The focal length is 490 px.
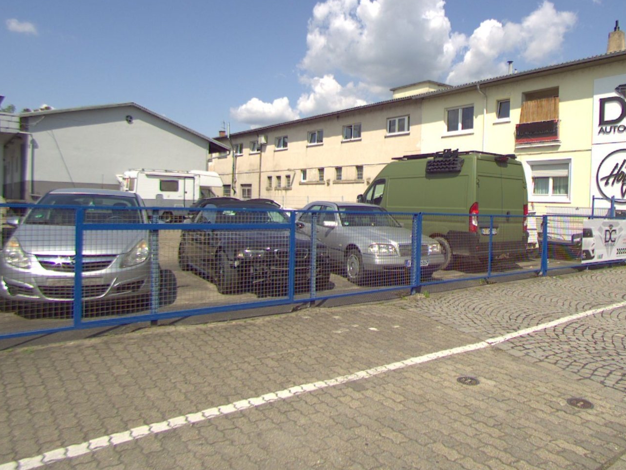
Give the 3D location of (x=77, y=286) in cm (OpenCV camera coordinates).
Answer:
(-263, 55, 583)

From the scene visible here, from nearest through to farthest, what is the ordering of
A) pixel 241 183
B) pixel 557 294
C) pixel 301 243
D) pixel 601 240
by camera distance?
pixel 301 243
pixel 557 294
pixel 601 240
pixel 241 183

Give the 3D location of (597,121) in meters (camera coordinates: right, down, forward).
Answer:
(11.29, -4.33, 18.07)

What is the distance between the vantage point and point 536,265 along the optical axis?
11.5 meters

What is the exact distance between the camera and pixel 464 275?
933 centimetres

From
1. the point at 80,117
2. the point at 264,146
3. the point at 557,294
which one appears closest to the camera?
the point at 557,294

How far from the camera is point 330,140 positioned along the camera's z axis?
32868 millimetres

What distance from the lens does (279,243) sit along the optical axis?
6.24 metres

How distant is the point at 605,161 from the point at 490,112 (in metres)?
6.04

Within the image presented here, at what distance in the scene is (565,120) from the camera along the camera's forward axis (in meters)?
19.2

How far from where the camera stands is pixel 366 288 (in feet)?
25.9

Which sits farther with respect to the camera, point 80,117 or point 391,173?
point 80,117

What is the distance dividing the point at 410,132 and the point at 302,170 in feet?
36.8

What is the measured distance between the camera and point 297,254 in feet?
24.6

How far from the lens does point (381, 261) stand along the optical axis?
24.3 feet

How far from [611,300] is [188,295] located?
21.1 ft

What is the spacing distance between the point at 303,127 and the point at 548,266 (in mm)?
26448

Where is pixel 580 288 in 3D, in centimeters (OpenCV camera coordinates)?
(475, 93, 823)

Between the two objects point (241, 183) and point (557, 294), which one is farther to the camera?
point (241, 183)

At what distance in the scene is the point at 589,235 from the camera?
10.8 m

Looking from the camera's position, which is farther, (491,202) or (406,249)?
(491,202)

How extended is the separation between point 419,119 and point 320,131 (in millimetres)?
13374

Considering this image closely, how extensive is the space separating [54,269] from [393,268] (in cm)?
491
